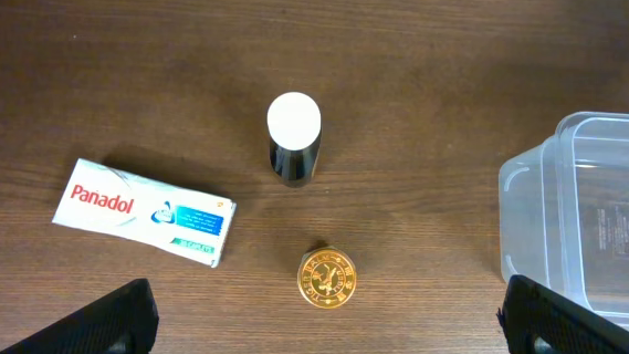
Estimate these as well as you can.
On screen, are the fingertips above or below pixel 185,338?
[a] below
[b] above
b
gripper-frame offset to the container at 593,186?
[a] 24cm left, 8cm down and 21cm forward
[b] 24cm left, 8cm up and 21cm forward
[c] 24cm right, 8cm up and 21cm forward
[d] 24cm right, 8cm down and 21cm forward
d
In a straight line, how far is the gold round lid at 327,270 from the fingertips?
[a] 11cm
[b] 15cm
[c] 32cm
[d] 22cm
b
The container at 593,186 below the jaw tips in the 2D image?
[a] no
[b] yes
a
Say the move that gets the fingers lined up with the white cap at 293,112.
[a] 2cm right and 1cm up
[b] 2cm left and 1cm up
b
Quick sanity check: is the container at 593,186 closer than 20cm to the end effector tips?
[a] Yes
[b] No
b
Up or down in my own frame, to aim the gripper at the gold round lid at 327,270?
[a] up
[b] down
b
